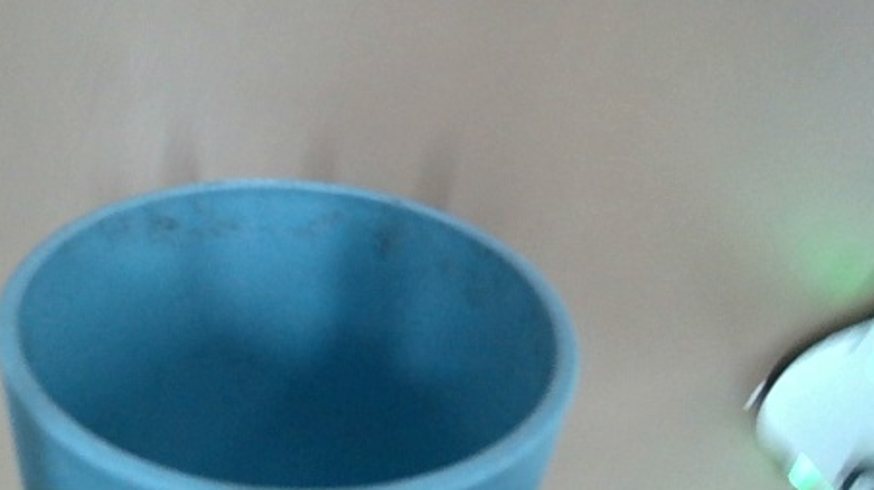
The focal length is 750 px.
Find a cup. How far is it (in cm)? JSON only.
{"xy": [290, 390], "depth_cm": 16.5}
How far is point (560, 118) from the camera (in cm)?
45.1
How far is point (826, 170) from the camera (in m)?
0.480
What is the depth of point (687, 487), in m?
0.664
